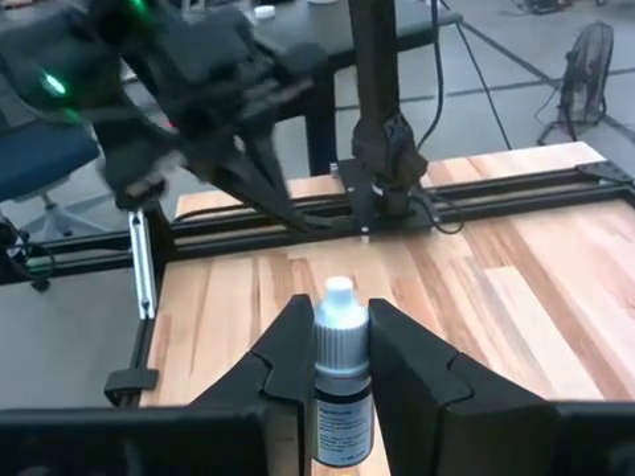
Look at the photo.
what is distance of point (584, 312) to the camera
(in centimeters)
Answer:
53.7 centimeters or so.
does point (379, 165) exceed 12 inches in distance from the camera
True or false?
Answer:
True
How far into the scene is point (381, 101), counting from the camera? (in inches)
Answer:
Estimated at 21.3 inches.
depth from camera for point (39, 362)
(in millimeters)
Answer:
1524 millimeters.
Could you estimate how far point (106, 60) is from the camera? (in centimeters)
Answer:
Point (106, 60) sits about 27.8 centimeters away.
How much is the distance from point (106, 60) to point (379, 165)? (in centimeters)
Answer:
39.2 centimeters or so.
